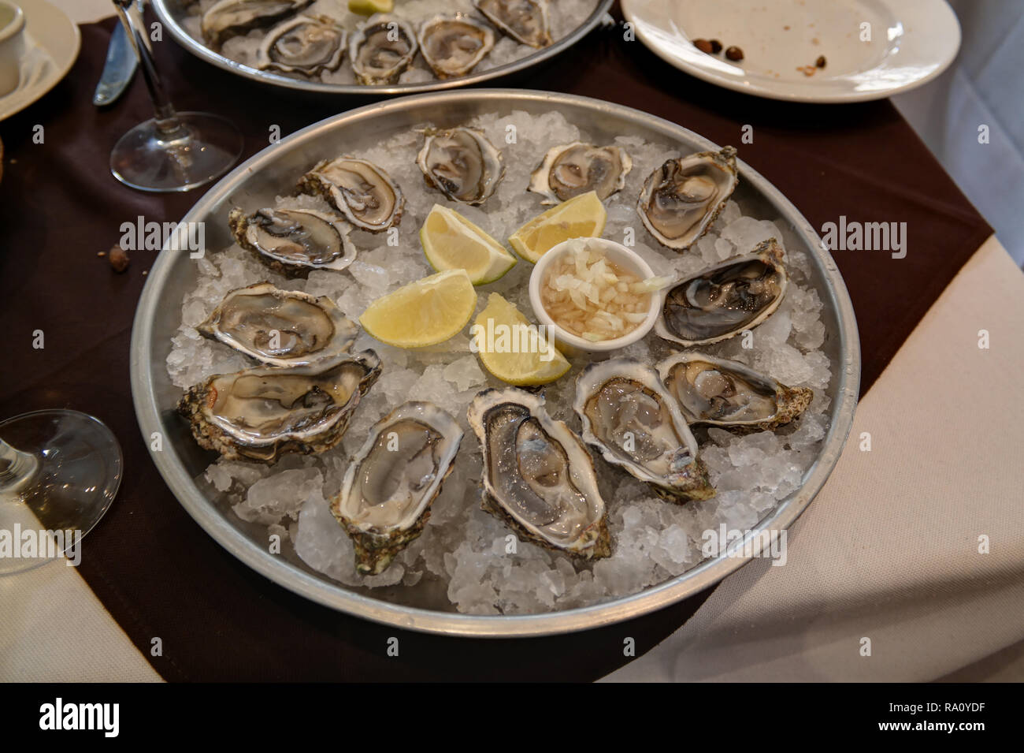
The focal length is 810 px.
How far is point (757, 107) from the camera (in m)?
0.565
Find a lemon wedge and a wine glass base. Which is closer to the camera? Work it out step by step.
Lemon wedge: at (422, 311), depth ≈ 39.9 cm
Wine glass base: at (176, 153), depth ≈ 51.7 cm
Comparison: 39.9 < 51.7
Answer: lemon wedge
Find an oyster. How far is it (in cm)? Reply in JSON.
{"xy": [279, 408], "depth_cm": 39.0}
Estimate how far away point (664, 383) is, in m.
0.397
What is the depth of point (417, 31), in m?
0.567
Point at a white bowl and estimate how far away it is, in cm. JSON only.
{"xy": [614, 257], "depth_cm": 42.4}
